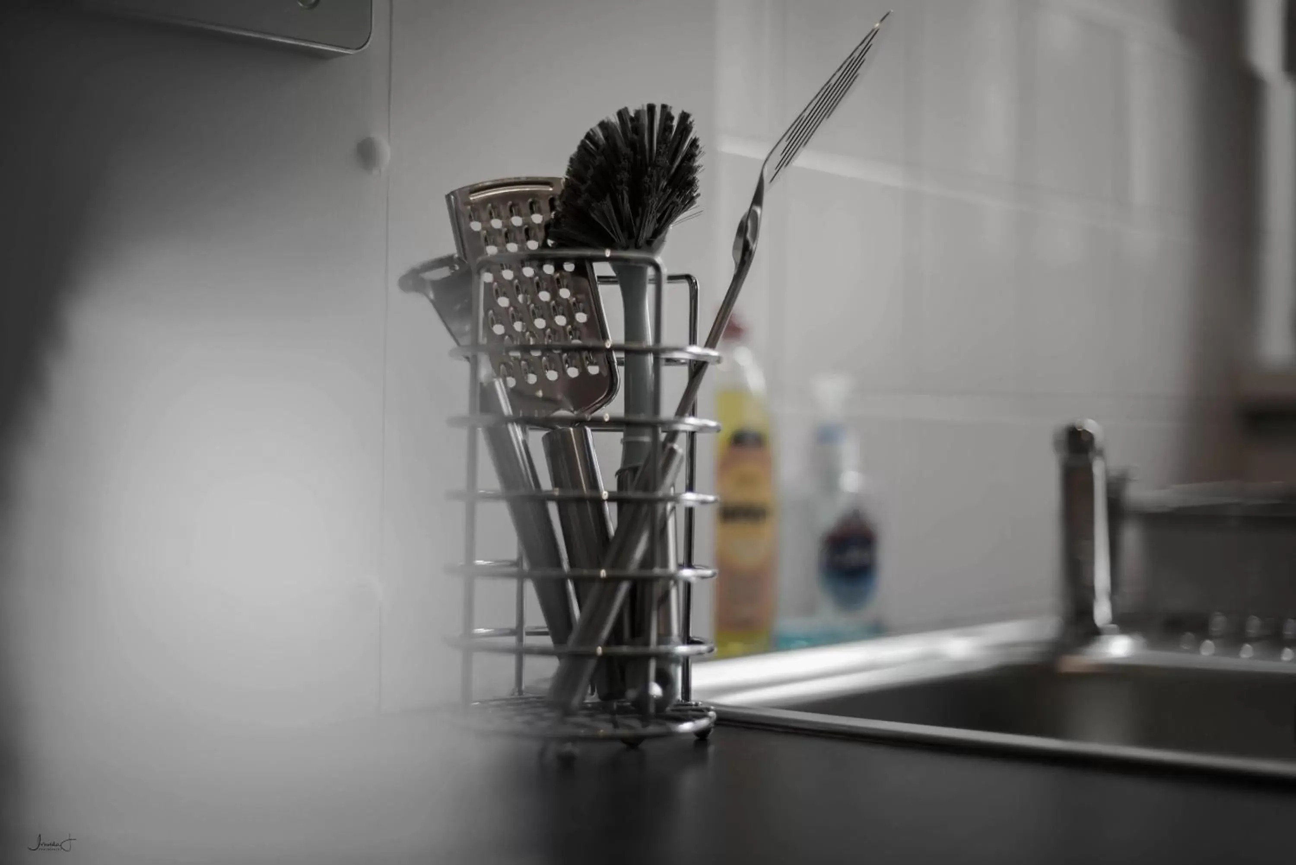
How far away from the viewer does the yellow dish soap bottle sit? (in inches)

52.8

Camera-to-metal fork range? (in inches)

37.0

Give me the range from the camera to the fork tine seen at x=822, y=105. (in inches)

40.3

